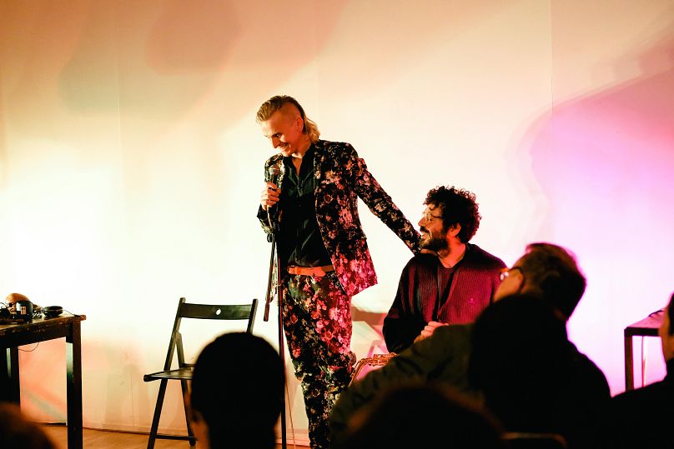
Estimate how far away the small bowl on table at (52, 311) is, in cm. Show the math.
Opposite edges: (43, 313), (63, 310)
True size ~ 10.1 cm
Size in the image = sqrt((63 - 43)**2 + (313 - 310)**2) = 20 px
Focal length ~ 670 px
Distance from the camera = focal length * true size / size in the image = 670 * 10.1 / 20 = 338.4 cm
